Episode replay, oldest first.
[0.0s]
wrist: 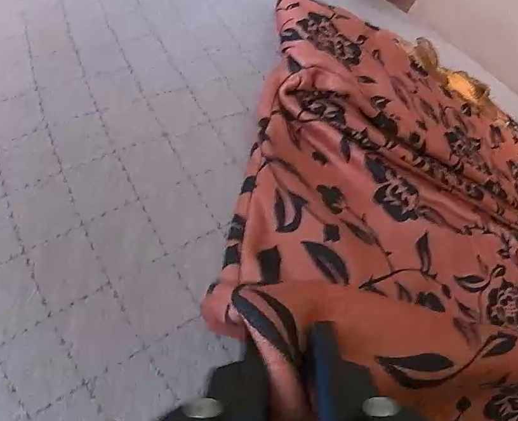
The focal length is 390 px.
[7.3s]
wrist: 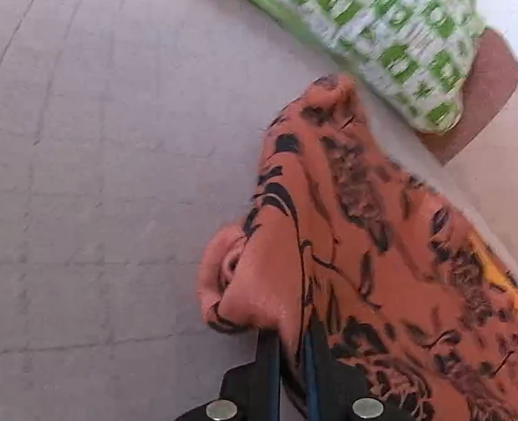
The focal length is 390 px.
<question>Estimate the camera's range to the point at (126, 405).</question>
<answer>The camera is 12.9 centimetres from the point at (126, 405).</answer>
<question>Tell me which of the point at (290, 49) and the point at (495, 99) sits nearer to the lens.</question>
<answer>Looks like the point at (290, 49).</answer>
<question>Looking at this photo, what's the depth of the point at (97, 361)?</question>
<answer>The camera is 13.2 centimetres from the point at (97, 361).</answer>
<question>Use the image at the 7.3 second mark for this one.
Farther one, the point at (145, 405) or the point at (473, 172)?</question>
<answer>The farther one is the point at (473, 172).</answer>
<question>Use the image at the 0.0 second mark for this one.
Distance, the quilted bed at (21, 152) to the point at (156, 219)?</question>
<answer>Around 9.2 centimetres, point to point.</answer>
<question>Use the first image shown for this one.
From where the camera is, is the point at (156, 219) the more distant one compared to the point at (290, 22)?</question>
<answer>No.</answer>
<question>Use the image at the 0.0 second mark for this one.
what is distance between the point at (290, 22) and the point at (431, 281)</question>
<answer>Straight line: 24.2 centimetres.</answer>
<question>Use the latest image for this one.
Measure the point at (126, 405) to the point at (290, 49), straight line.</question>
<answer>About 37.9 centimetres, straight-line.</answer>
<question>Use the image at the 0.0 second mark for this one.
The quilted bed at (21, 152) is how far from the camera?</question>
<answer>Maybe 19.5 centimetres.</answer>
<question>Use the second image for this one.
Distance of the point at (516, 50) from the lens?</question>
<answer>It's about 66.1 centimetres away.</answer>
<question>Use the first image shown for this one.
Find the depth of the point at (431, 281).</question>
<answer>It's roughly 25.2 centimetres from the lens.</answer>
